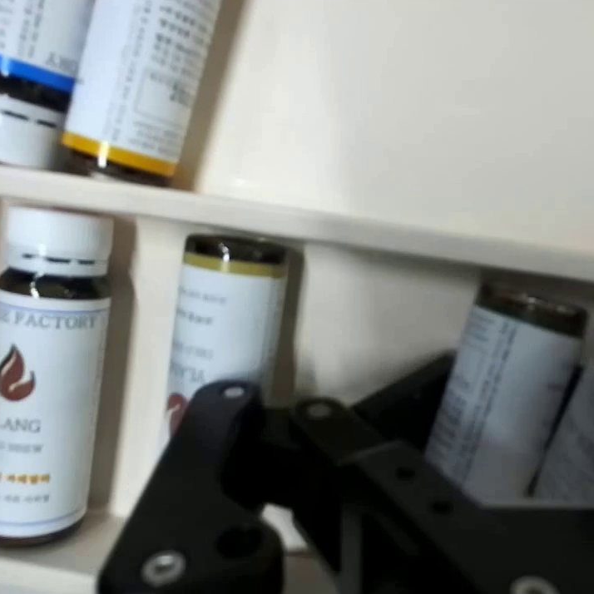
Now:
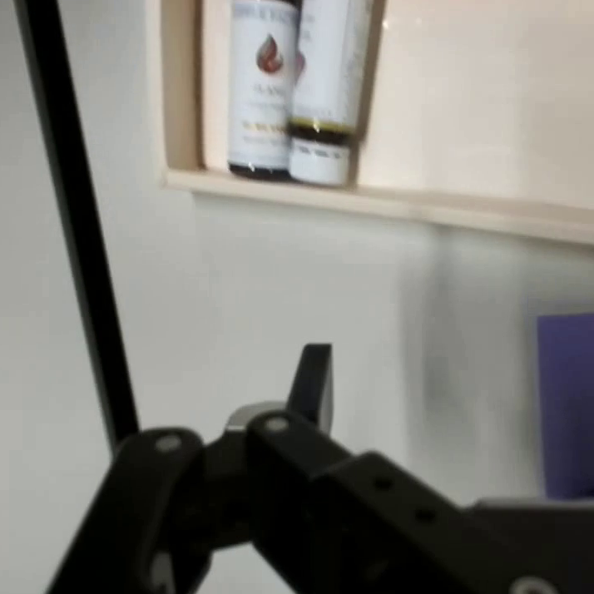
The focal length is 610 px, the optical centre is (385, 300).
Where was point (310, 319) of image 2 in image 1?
out of view
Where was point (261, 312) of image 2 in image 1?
out of view
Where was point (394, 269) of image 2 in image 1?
out of view
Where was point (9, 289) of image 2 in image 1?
out of view
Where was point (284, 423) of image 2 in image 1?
on the gripper
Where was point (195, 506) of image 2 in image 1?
on the gripper
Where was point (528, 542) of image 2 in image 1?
on the gripper
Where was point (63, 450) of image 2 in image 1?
out of view
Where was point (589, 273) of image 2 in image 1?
out of view
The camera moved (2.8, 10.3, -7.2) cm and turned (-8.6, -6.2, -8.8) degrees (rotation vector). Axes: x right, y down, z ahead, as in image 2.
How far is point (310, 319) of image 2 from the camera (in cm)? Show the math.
Match in image 1: out of view, so can't triangulate
Depth by eye ≈ 26.4 cm
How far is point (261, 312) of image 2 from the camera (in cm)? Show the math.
Match in image 1: out of view, so can't triangulate
Depth by eye ≈ 26.7 cm
